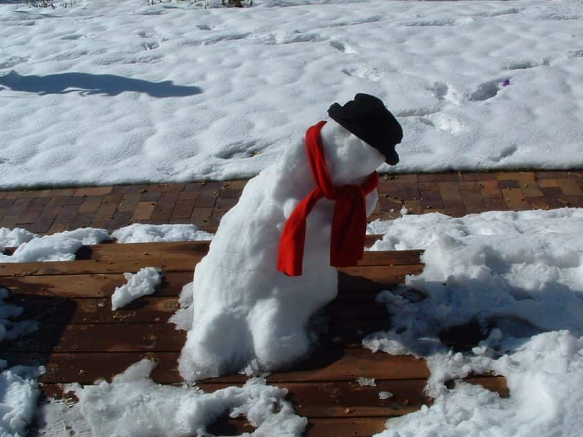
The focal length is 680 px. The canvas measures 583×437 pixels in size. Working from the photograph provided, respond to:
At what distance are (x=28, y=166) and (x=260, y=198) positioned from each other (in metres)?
3.36

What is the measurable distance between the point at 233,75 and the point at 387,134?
4.69 metres

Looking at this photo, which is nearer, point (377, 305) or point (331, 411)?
point (331, 411)

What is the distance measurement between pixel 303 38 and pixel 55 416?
5916 millimetres

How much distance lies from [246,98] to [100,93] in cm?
148

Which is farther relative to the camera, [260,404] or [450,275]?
[450,275]

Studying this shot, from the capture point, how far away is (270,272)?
2516mm

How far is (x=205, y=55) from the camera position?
7279mm

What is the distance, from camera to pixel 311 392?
2349 mm

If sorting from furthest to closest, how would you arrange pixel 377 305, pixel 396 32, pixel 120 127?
pixel 396 32 > pixel 120 127 > pixel 377 305

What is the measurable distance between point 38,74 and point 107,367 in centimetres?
534

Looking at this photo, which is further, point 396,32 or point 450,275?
point 396,32

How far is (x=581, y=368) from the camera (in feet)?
7.27

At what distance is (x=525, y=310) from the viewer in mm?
2613

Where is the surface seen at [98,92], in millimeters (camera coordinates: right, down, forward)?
(-1864, -1217, 6566)

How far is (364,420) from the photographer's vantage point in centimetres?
221

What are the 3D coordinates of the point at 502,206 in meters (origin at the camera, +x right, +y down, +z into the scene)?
(1.33, -0.07, 4.26)

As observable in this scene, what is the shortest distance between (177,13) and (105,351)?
6937 millimetres

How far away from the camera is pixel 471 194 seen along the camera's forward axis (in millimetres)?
4444

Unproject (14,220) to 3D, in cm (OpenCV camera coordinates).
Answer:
(-185, 1, 458)

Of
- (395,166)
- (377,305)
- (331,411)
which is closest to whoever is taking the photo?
(331,411)

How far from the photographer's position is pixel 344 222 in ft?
7.96

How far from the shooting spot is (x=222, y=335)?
248cm
